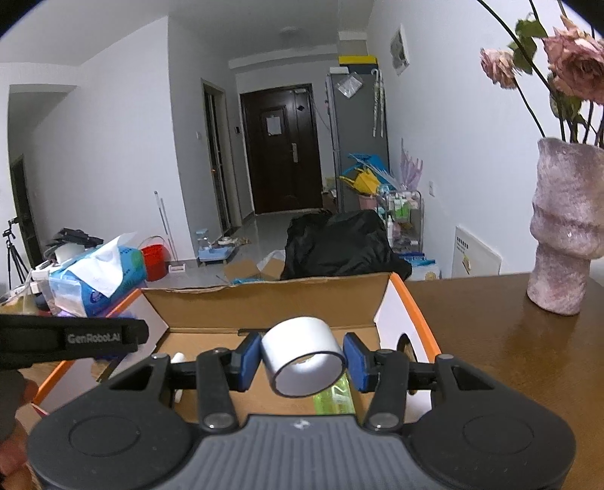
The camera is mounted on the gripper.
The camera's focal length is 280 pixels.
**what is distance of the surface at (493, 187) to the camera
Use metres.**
0.84

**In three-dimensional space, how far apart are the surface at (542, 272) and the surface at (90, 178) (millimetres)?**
3521

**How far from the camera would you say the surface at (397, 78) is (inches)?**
69

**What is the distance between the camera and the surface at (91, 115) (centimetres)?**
203

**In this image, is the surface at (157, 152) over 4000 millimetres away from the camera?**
no

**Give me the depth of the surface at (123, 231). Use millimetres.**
2542

